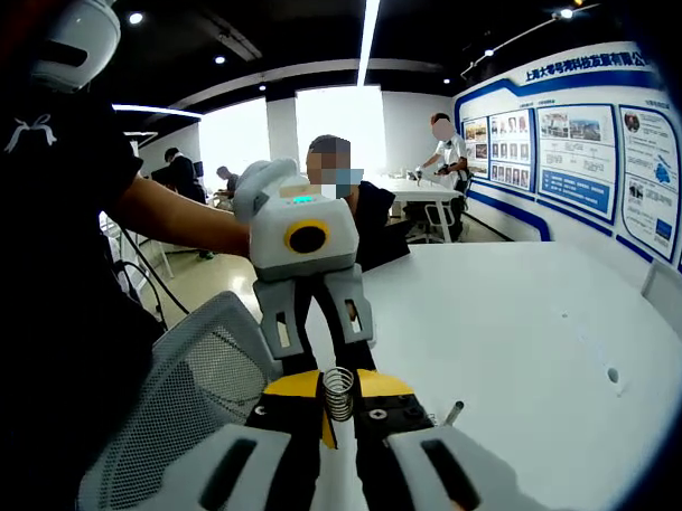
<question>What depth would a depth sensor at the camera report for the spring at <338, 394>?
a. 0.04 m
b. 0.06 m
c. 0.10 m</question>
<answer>c</answer>
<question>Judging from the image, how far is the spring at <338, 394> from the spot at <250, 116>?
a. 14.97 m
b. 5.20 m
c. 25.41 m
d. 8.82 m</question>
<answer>b</answer>
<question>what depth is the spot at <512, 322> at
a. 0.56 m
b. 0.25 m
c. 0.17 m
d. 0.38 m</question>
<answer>d</answer>
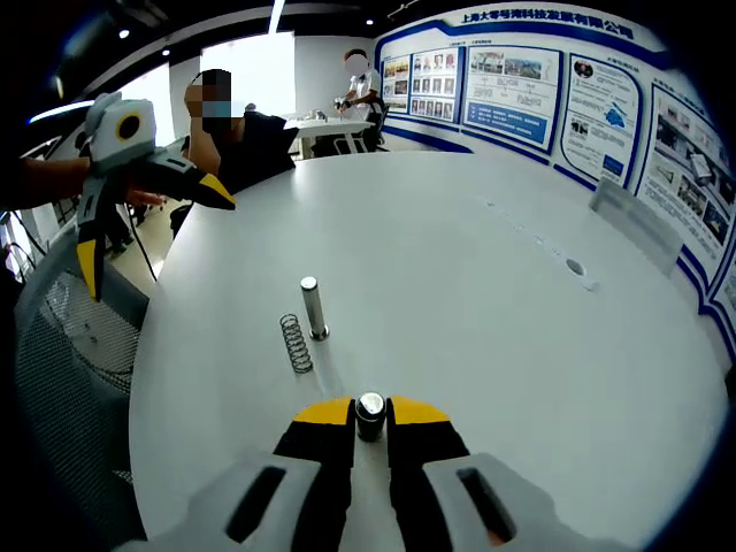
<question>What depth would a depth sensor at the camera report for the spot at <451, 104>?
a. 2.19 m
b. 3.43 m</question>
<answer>a</answer>
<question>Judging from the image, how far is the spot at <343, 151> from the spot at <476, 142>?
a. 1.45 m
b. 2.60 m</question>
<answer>a</answer>
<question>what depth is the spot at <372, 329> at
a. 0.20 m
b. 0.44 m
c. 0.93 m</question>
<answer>a</answer>
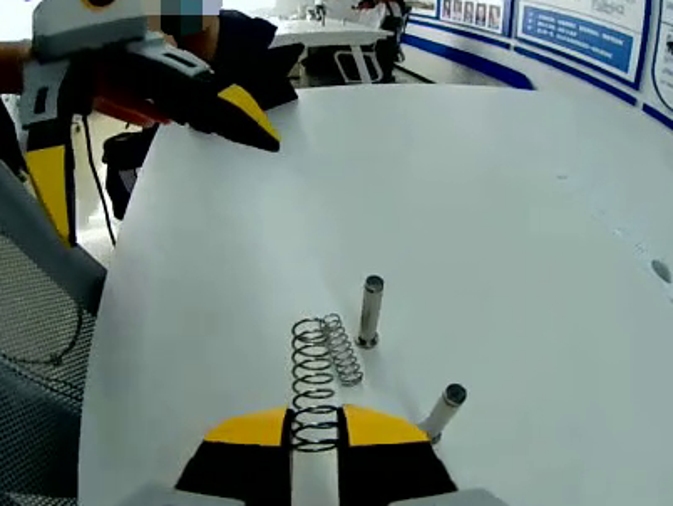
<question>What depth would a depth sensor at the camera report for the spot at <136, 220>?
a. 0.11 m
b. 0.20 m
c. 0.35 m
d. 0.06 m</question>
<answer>c</answer>
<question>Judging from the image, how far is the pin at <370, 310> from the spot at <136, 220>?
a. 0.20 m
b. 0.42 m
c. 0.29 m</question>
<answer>c</answer>
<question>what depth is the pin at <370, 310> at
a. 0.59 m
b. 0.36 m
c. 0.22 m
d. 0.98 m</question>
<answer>c</answer>
